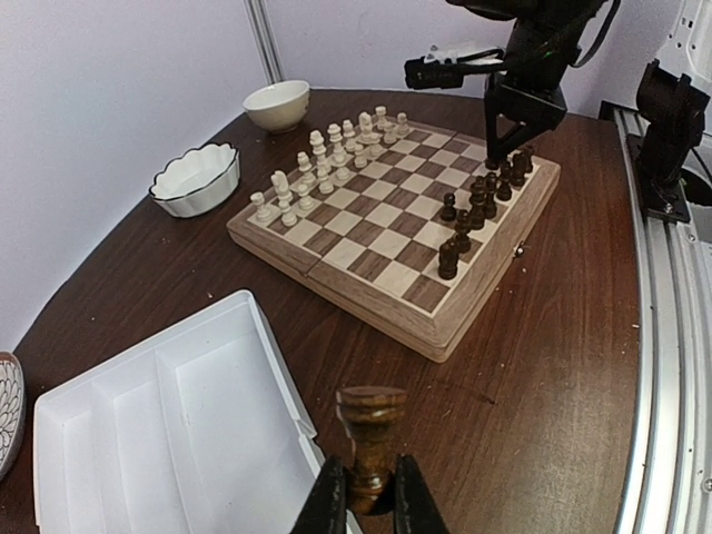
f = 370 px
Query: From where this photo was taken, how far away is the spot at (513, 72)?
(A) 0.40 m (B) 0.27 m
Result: B
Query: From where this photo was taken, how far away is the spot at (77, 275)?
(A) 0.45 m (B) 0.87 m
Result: A
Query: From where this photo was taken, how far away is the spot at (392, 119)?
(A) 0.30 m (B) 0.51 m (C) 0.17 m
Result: B
